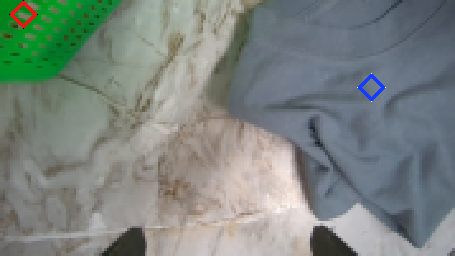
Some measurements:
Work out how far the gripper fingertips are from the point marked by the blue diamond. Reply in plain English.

Close to 16.2 centimeters.

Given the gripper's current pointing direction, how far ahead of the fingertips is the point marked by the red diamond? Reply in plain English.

5.7 centimeters in the pointing direction.

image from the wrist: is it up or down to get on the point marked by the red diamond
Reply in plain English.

Move the hand up.

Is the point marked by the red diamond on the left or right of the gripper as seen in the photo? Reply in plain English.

Left, I think.

